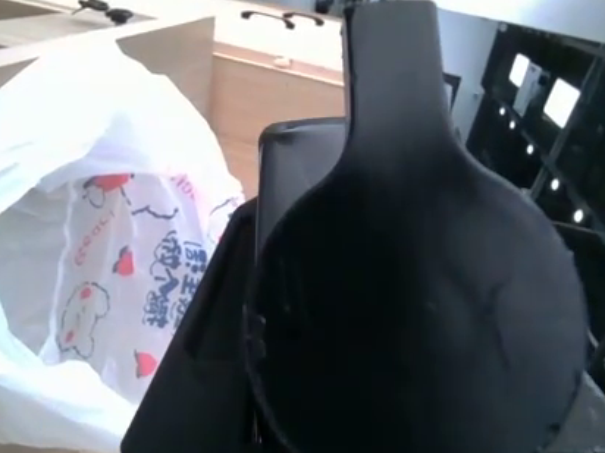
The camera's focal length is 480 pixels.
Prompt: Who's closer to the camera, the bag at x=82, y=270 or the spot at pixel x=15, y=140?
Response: the spot at pixel x=15, y=140

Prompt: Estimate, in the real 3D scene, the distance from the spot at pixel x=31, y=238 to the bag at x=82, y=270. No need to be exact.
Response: 95 millimeters

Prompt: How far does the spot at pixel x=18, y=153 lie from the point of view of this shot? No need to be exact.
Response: 270 millimeters

